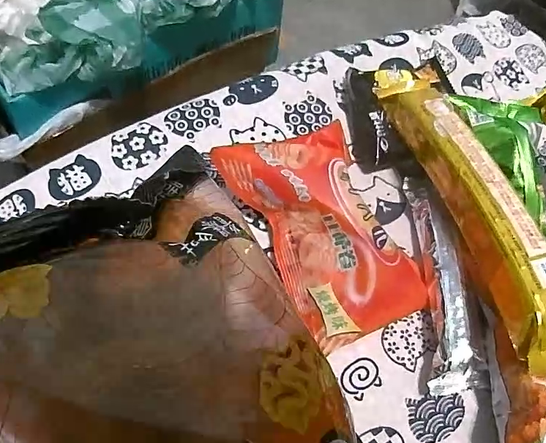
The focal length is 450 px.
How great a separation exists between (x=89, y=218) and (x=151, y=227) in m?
0.01

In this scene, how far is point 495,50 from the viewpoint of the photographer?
403mm

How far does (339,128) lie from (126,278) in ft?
0.78

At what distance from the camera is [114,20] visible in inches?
13.90

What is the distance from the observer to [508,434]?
7.43 inches

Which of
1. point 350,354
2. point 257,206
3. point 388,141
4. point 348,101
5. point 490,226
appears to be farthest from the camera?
point 348,101

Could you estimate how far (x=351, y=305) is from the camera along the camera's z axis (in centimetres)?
24.7

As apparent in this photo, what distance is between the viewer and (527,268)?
0.20m

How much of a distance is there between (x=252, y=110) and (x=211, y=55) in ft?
0.62

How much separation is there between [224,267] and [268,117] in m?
0.27

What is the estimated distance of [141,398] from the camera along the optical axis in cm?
6.6

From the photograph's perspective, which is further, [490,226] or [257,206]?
[257,206]

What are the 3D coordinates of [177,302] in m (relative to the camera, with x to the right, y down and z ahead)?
(-0.017, 0.014, 0.079)

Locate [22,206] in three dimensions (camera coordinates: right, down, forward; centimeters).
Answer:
(-17.2, -1.7, 27.8)

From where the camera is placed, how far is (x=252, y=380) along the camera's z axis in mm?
75

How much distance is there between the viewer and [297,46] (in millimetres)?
1020

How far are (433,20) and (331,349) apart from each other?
1.18m

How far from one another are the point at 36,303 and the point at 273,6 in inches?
20.47

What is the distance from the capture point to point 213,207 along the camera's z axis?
0.10m

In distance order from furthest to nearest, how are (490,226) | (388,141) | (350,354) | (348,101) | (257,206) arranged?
(348,101) → (388,141) → (257,206) → (350,354) → (490,226)

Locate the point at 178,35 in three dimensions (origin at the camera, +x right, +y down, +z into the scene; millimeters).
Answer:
(-89, -196, 430)

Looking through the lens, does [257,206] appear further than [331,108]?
No
